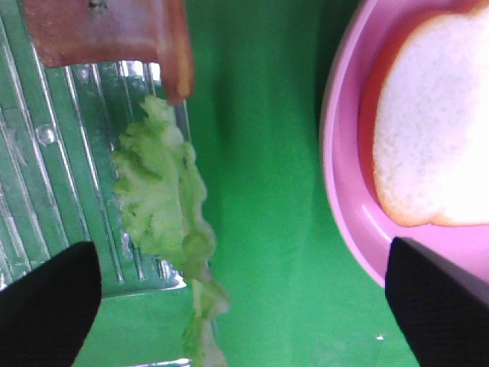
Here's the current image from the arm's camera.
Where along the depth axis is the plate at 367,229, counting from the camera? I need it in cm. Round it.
19 cm
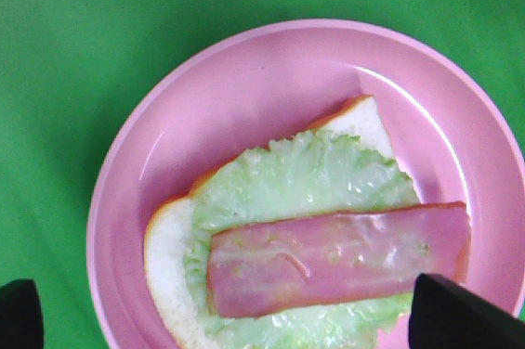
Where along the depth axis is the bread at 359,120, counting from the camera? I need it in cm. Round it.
21 cm
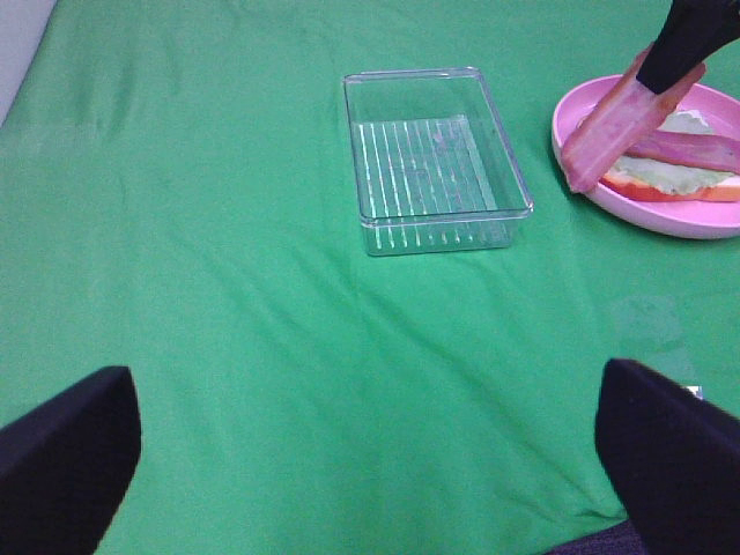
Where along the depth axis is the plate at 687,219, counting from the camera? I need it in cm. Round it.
45 cm
